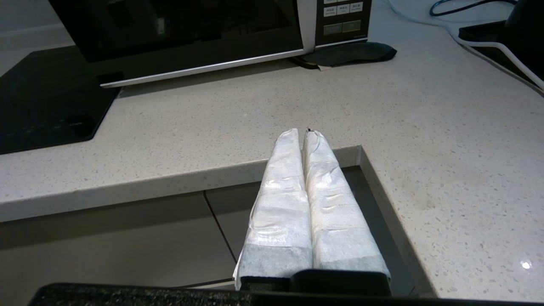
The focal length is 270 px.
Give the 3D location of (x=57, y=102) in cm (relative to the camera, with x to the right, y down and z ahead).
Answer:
(-40.8, -9.6, 51.4)

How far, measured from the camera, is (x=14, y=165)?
398 mm

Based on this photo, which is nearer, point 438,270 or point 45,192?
point 438,270

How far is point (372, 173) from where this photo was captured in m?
0.331

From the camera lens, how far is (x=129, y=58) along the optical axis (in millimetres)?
457

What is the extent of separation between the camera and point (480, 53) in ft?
1.579

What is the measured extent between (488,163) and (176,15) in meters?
0.473

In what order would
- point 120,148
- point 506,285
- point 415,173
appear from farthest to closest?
point 120,148, point 415,173, point 506,285

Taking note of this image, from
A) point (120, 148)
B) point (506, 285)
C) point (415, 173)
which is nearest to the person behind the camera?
point (506, 285)

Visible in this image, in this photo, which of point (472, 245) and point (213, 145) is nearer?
point (472, 245)

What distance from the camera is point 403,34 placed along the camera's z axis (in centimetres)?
57.3

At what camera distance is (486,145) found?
0.331 m

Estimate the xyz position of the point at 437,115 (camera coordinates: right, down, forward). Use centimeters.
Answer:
(23.2, -5.3, 38.0)

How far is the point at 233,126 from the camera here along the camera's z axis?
41.3 centimetres

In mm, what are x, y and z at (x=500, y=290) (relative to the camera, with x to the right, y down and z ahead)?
(184, 111, 217)

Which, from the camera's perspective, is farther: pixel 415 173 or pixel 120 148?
pixel 120 148

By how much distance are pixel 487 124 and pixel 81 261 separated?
2.260 feet

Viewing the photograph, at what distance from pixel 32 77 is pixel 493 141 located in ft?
2.839

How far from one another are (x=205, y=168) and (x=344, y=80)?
279 mm

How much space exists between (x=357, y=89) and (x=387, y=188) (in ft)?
0.661

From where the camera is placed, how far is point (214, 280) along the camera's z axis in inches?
23.90

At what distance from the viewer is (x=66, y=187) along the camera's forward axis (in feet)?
1.166

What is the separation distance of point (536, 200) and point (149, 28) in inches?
21.51
